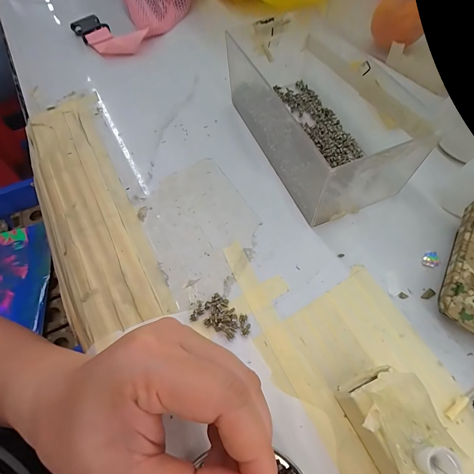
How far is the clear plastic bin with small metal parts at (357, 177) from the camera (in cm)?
26.3
